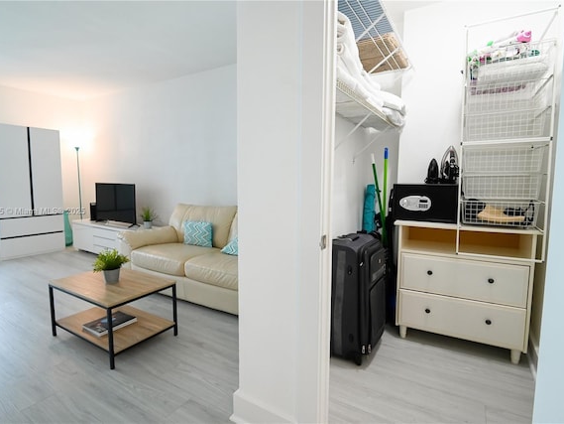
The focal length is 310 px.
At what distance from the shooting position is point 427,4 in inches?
92.7

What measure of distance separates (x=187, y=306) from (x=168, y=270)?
39cm

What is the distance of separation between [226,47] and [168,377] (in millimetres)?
2978

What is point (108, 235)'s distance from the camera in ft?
13.9

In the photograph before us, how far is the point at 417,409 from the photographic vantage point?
62.2 inches

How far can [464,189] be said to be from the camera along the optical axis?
2199 millimetres

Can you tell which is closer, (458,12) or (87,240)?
(458,12)

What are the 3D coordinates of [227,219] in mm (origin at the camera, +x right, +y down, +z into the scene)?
(-598, 87, 3431)

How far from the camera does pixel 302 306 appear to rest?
4.18 feet

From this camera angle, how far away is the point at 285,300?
4.34ft

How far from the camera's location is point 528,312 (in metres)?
1.89

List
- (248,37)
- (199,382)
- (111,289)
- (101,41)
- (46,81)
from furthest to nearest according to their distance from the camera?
(46,81) → (101,41) → (111,289) → (199,382) → (248,37)

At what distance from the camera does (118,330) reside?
7.04 feet

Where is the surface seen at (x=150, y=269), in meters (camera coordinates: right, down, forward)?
(-1.31, 0.57, 3.10)

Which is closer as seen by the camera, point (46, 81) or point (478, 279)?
point (478, 279)

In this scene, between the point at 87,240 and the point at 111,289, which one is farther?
the point at 87,240

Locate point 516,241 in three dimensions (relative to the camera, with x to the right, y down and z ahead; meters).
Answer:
(1.67, 0.21, 2.28)

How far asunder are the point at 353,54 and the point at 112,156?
4583mm

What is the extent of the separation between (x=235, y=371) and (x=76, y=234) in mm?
4085

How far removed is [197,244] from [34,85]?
3.58 m

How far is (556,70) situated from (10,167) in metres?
5.84

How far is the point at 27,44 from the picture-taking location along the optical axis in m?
3.10

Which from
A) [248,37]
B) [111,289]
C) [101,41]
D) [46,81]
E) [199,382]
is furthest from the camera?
[46,81]
